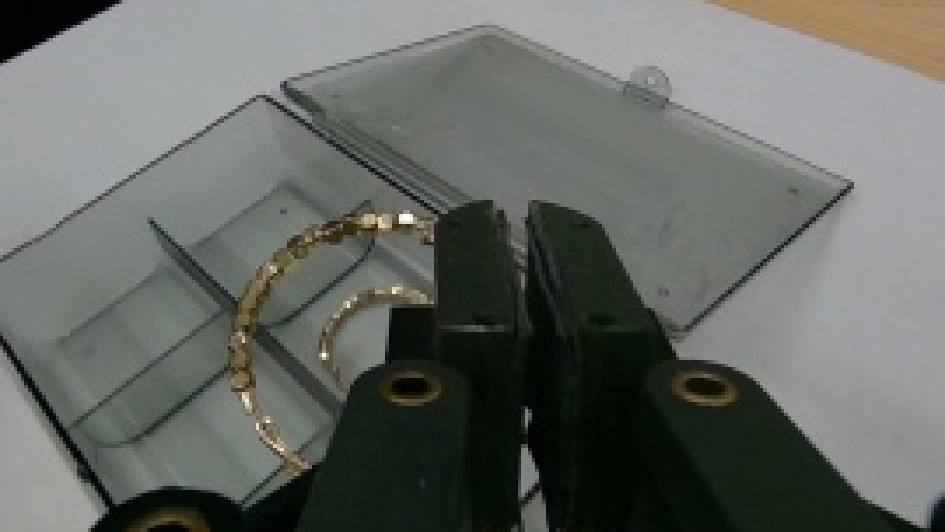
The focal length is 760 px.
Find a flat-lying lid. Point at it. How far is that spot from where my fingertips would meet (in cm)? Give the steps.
Where the fingertips would meet: pixel (507, 260), depth ≈ 11.2 cm
Flat-lying lid: pixel (481, 120), depth ≈ 32.5 cm
Forward = object depth − fingertip depth = 32.5 − 11.2 = 21.3 cm
Right of the fingertips ≈ 0.6 cm
Down from the fingertips ≈ -4.7 cm
Distance = √(forward² + right² + down²) = √(21.3² + 0.6² + (-4.7)²) = 21.8 cm
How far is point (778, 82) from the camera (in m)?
0.32
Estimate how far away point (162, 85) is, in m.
0.38
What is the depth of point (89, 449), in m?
0.24
